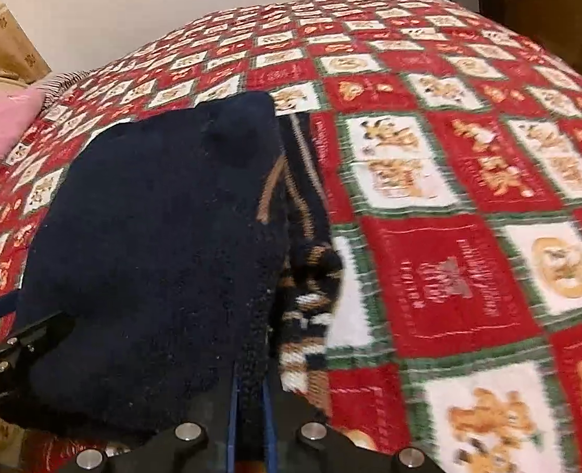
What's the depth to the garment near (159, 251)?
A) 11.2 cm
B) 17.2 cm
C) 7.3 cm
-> B
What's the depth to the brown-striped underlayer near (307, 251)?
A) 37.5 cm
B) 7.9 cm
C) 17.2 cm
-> C
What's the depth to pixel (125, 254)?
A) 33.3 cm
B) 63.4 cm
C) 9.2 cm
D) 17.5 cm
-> D
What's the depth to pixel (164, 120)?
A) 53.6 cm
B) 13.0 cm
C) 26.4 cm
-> C
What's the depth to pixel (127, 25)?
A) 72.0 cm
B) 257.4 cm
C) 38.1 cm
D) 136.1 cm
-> D
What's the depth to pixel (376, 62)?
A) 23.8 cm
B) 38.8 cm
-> B
